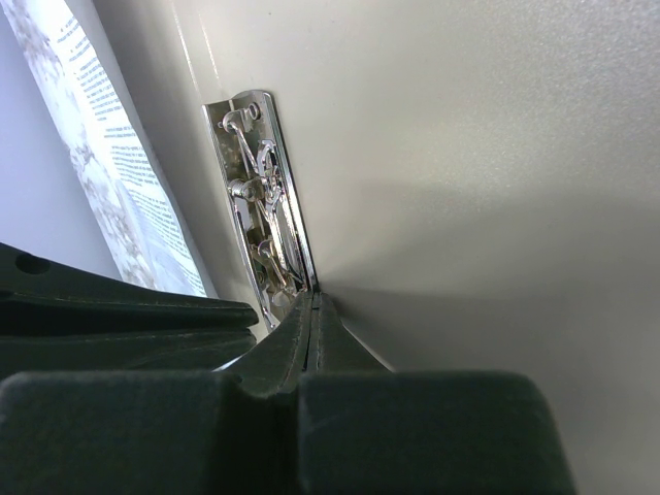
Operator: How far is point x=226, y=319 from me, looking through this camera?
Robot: 16.9 centimetres
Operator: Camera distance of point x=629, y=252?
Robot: 6.6 centimetres
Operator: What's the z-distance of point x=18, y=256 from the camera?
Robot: 12.9 centimetres
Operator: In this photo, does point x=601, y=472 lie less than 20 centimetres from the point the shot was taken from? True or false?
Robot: True
